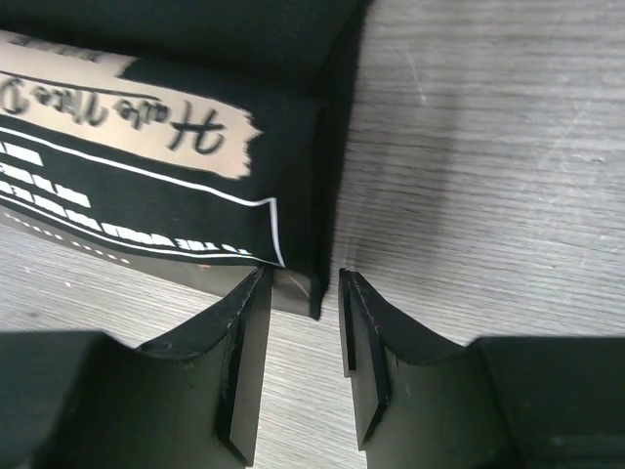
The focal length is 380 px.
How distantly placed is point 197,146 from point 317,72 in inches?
1.89

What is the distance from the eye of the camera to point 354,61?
123mm

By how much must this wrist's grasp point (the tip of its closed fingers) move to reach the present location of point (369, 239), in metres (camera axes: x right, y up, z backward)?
(0.024, 0.016, 0.001)

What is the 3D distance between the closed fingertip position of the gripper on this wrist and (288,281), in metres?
0.008

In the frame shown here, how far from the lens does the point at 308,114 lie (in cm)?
10.6

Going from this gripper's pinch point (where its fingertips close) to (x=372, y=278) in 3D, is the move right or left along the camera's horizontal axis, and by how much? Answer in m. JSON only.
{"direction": "right", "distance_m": 0.026}

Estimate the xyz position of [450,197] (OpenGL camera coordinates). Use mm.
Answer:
(47, 12, -131)

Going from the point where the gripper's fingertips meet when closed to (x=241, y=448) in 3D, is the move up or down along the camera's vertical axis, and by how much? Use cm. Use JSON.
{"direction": "down", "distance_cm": 3.1}

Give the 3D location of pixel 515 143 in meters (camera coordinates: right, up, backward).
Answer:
(0.062, 0.028, -0.117)

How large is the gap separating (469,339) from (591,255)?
53 millimetres

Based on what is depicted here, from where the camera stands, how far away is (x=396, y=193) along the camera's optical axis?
0.137 meters

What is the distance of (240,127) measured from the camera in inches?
4.19

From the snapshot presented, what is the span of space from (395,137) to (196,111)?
0.064m

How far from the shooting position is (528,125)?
114 mm

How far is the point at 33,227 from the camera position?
0.547 ft

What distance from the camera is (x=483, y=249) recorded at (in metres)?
0.134

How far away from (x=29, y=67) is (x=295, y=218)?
97 mm

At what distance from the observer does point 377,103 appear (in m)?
0.127

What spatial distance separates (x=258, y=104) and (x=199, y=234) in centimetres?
4.9

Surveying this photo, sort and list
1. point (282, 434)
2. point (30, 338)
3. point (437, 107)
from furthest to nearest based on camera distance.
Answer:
point (282, 434)
point (437, 107)
point (30, 338)

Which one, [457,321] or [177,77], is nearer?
[177,77]

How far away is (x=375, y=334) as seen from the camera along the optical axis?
83 millimetres

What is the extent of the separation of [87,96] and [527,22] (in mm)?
130

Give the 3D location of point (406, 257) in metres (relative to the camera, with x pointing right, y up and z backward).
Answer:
(0.035, -0.009, -0.146)

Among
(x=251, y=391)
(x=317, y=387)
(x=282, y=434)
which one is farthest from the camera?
(x=282, y=434)

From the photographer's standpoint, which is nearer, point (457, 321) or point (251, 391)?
point (251, 391)

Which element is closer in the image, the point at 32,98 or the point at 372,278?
the point at 32,98
